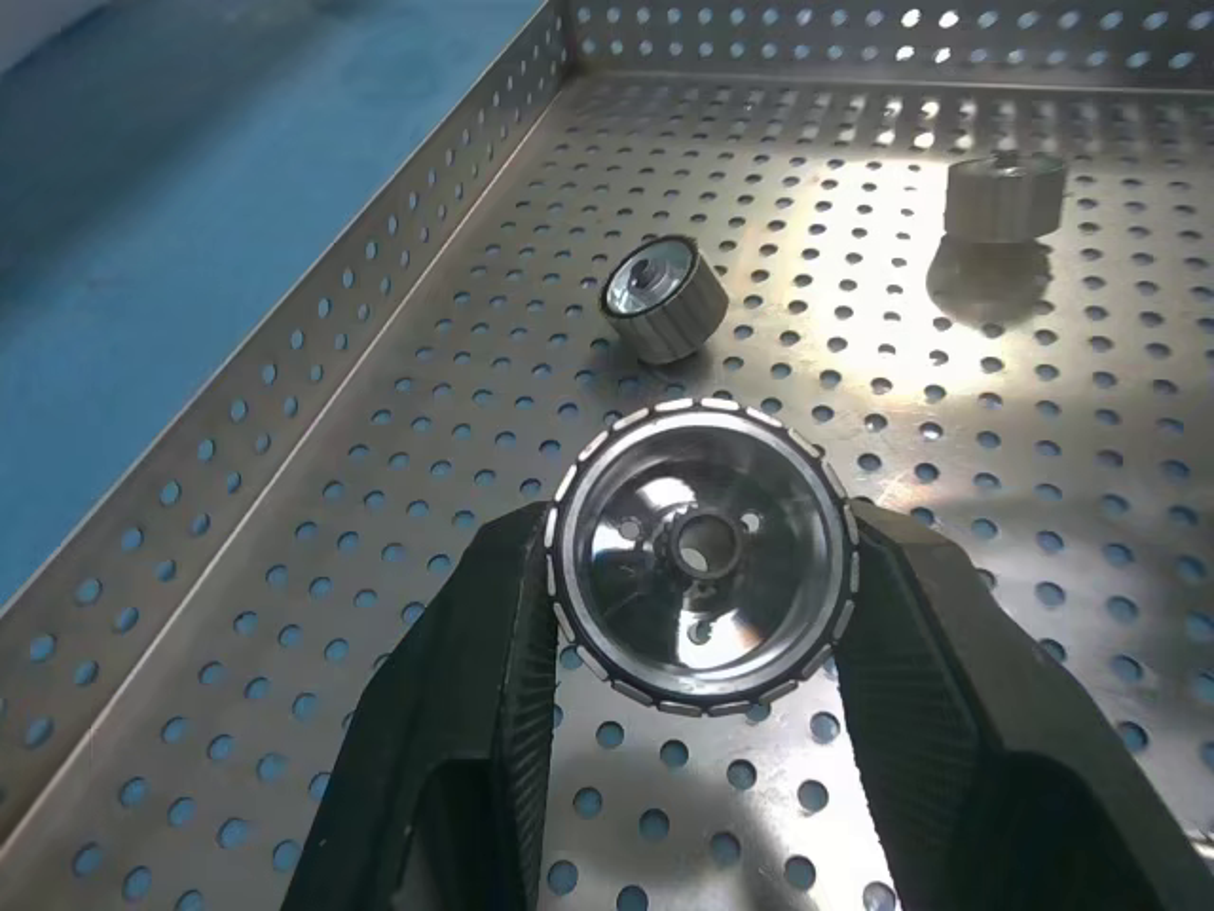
(1) Is the metal roller at (664, 298)'s width under 60 mm?
A. Yes B. No
Solution: A
(2) Please tell me the depth of the metal roller at (664, 298) as seen from the camera.
A. 216 mm B. 152 mm C. 308 mm
Solution: A
